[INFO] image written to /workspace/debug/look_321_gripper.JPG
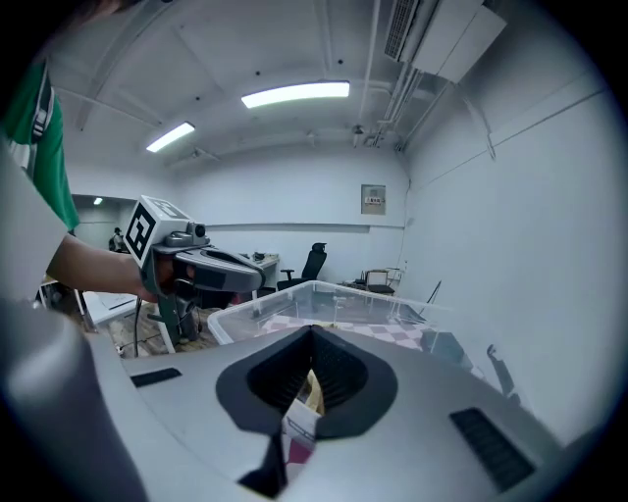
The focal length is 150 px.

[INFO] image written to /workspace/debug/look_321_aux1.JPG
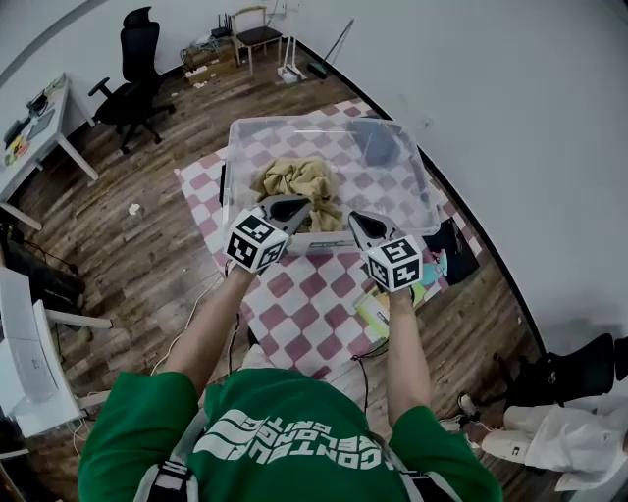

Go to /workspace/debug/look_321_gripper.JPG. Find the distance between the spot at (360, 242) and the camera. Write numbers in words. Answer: two hundred sixty-eight centimetres
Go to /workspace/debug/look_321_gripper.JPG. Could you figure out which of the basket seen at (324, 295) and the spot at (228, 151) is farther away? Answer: the spot at (228, 151)
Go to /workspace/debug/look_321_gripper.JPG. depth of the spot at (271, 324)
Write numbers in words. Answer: forty-two centimetres
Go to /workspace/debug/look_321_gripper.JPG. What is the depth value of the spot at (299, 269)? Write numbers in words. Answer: two hundred ninety-five centimetres
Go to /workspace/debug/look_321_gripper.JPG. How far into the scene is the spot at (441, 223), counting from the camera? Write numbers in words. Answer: one hundred fifty-four centimetres
